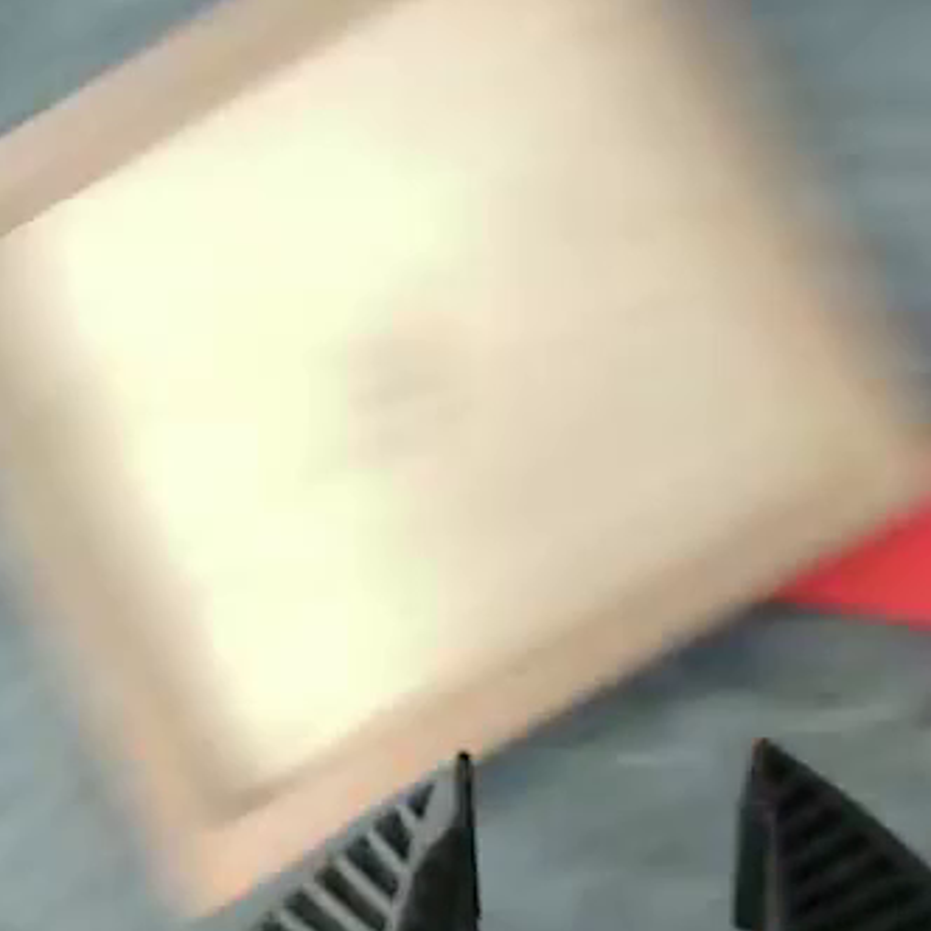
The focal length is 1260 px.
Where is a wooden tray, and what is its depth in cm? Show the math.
Location: (408, 346)
Edges: (27, 562), (773, 143)
Apparent size = sqrt((773 - 27)^2 + (562 - 143)^2) = 856 px
Actual size ≈ 13.5 cm
Distance = focal length * actual size / apparent size = 1260 * 13.5 / 856 = 19.9 cm
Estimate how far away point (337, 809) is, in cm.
19.3
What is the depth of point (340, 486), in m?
0.20
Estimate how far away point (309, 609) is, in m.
0.20
